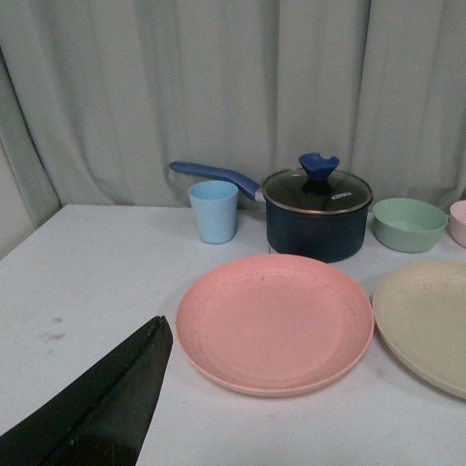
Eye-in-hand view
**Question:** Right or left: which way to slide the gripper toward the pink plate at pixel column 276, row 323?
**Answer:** Left

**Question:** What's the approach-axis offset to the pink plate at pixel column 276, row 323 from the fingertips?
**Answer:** 27.3 cm

